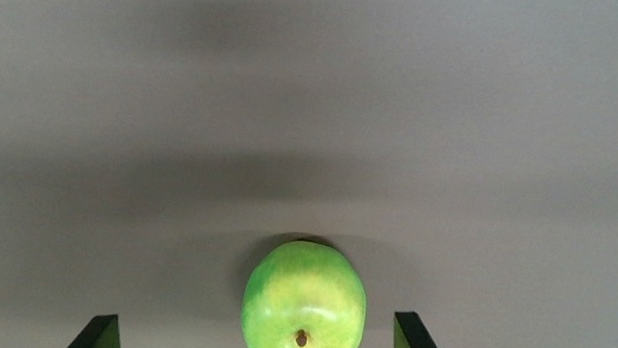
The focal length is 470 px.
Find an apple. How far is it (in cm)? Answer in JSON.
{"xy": [304, 294], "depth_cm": 27.3}
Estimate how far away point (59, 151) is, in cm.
30.6
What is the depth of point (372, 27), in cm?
26.0
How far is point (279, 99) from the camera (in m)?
0.281
